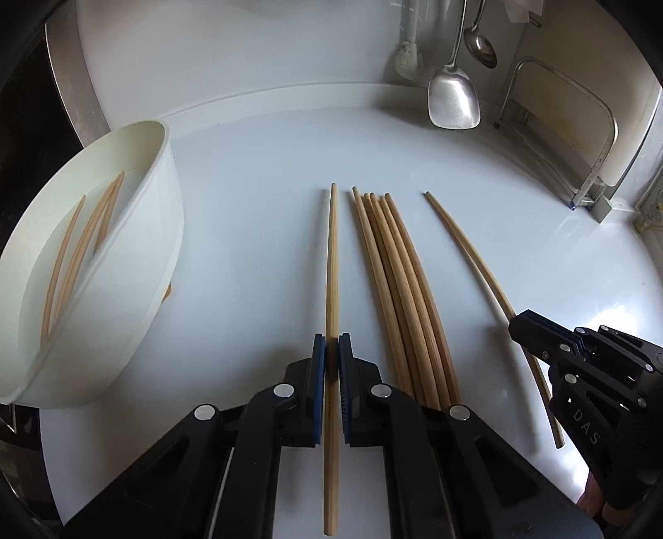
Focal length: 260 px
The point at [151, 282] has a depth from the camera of 12.7 centimetres.
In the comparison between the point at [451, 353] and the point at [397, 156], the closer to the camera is the point at [451, 353].
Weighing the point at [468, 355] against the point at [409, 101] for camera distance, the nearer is the point at [468, 355].
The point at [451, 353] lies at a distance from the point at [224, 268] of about 16.3 centimetres.
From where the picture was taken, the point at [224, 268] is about 17.2 centimetres away.
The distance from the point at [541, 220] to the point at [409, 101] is 26.6 centimetres.
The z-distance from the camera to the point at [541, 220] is 21.0 centimetres.
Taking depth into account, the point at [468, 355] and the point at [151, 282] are 20.2 centimetres apart.
